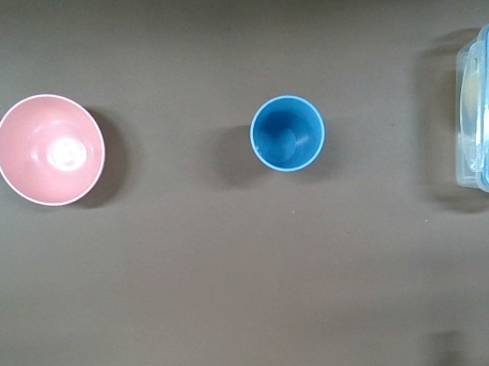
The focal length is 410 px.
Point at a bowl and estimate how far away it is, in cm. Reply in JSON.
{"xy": [48, 139], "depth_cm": 54.7}
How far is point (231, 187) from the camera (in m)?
0.574
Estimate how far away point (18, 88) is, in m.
0.551
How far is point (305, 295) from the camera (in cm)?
59.6
